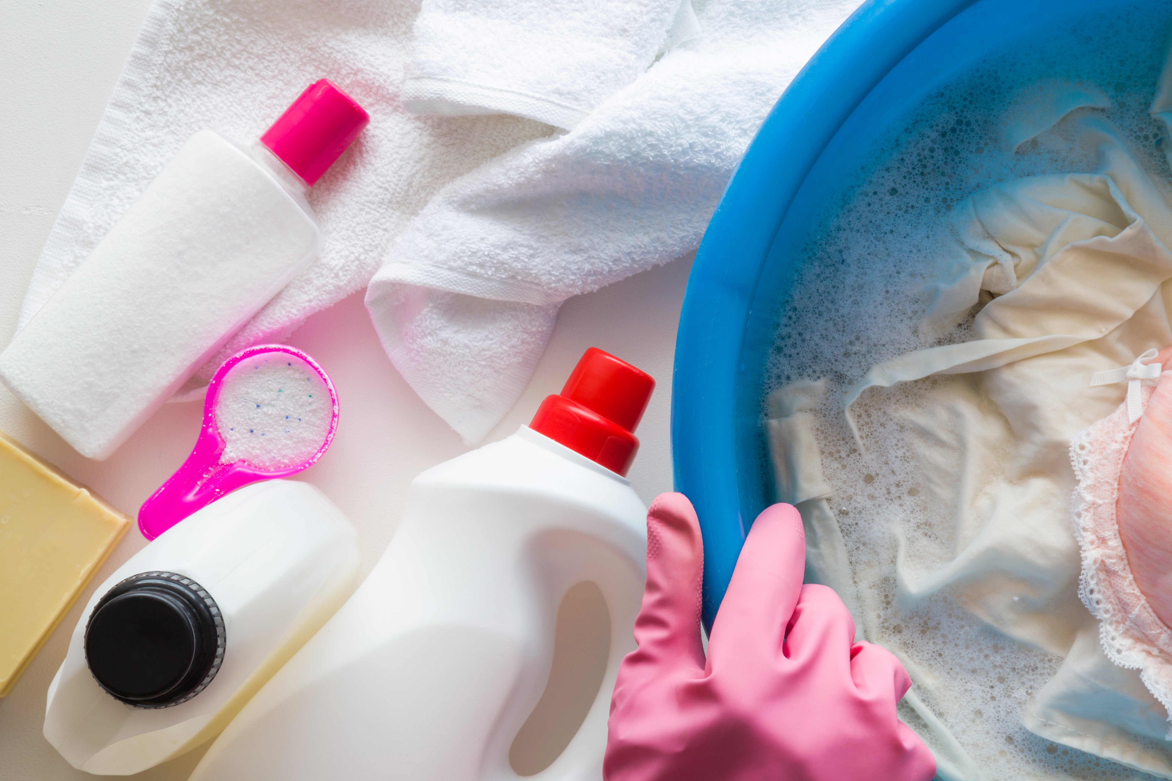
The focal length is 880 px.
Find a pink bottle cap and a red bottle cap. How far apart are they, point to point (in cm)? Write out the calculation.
Pink bottle cap: pixel (315, 130), depth ≈ 34.3 cm
Red bottle cap: pixel (598, 410), depth ≈ 31.4 cm
Difference across the image ≈ 15.5 cm
Depth difference = 34.3 - 31.4 = 2.9 cm
Total distance = √(difference across the image² + depth difference²) = √(15.5² + 2.9²) = 15.8 cm
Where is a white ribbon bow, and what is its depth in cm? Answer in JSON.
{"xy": [1132, 379], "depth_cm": 33.5}
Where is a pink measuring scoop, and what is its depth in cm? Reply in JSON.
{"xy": [209, 454], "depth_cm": 35.6}
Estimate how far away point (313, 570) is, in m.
0.327
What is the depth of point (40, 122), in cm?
38.2
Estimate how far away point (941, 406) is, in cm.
36.4
